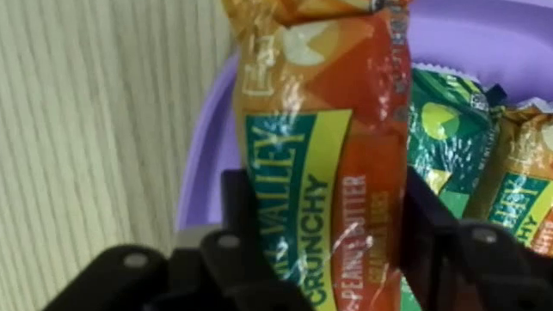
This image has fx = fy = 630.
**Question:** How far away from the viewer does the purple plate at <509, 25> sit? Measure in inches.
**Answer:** 9.5 inches

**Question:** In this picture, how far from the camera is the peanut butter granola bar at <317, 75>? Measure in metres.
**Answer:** 0.143 metres

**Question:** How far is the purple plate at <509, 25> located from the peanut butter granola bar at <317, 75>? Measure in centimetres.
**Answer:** 12.7 centimetres

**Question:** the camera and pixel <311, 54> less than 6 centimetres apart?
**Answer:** nope

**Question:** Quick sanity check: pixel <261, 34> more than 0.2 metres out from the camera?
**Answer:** nope

